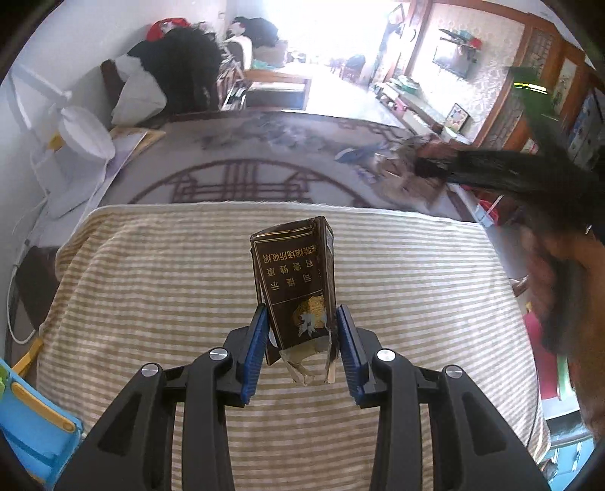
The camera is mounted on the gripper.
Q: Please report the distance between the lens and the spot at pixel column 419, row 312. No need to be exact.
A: 25 centimeters
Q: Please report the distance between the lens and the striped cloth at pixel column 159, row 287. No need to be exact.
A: 21 centimeters
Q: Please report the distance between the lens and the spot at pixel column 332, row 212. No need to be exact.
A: 31 centimeters
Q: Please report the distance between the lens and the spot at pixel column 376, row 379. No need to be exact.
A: 7 centimeters
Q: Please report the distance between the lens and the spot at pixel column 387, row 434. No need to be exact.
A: 4 centimeters
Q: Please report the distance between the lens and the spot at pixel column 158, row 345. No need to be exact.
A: 18 centimeters
